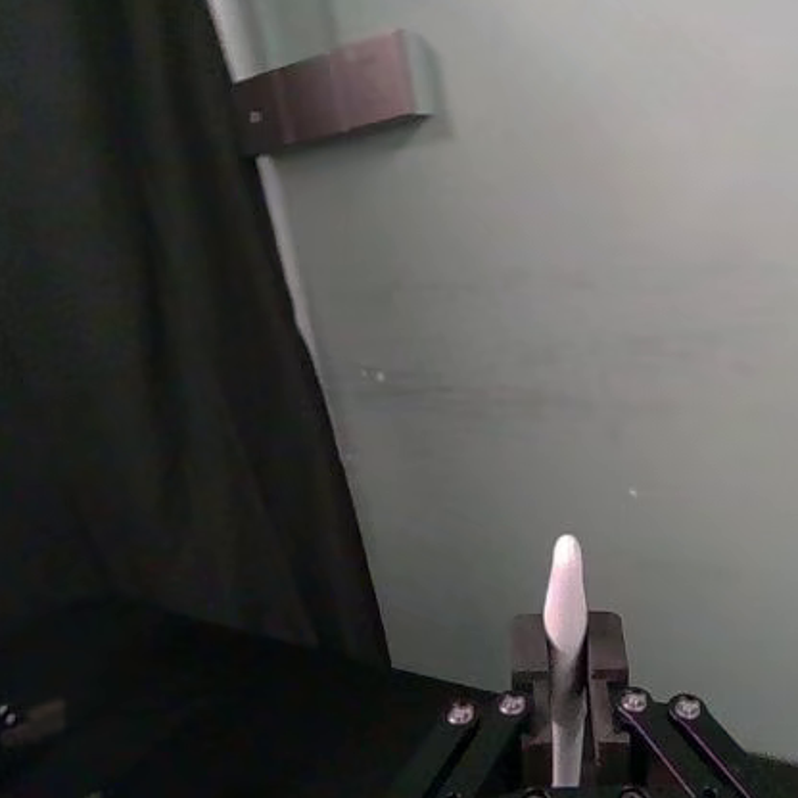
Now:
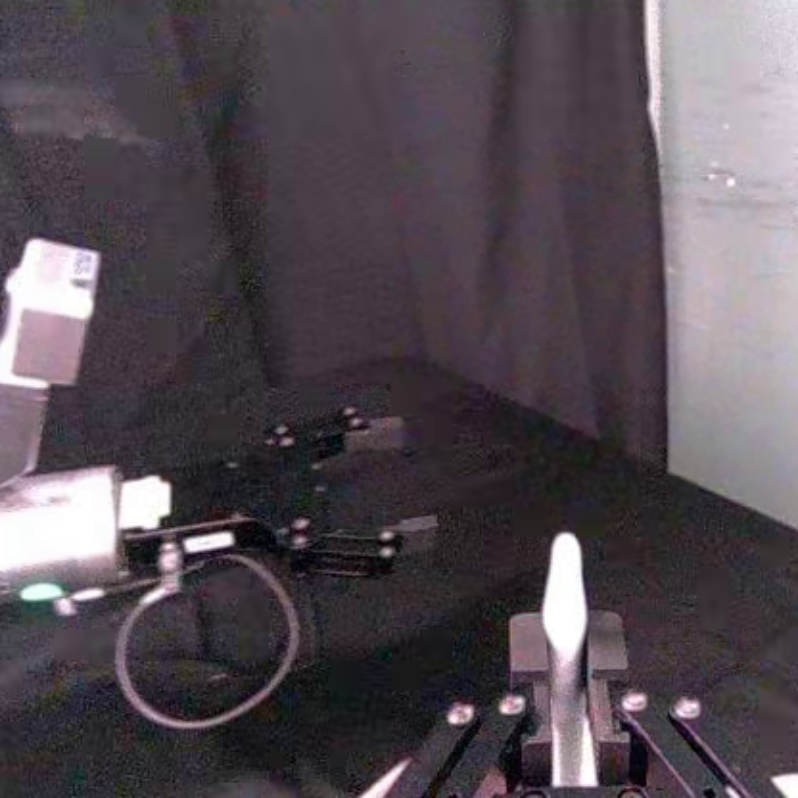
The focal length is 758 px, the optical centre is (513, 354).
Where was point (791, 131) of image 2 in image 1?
[417, 331]
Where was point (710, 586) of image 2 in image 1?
[386, 768]
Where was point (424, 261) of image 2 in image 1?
[96, 500]
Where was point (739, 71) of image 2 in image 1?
[367, 286]
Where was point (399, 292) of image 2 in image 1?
[72, 536]
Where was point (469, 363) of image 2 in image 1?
[161, 589]
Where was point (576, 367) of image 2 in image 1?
[275, 565]
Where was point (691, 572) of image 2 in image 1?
[369, 760]
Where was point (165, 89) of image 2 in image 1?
out of view
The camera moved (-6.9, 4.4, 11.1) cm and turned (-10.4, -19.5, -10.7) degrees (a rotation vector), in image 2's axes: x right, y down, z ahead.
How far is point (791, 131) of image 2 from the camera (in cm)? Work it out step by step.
In image 1: (417, 331)
Lens distortion: small
Corrected for the turn = (417, 331) rotated by (10.4, 19.5, 10.7) degrees = (698, 195)
Disparity in x = 698 − 791 = -93 px
Pixels from centre = 698 − 513 = 185 px
Depth = (focal length × move right − pixels from centre × move ahead) ÷ disparity = (758 × (-6.9) − 185 × 11.1) ÷ (-93) = (-5230.2 − 2053.5) ÷ (-93) = -7283.7 ÷ (-93) = 78.3 cm
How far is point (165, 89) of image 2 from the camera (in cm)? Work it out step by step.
In image 1: out of view, so can't triangulate
Depth ≈ 70.7 cm
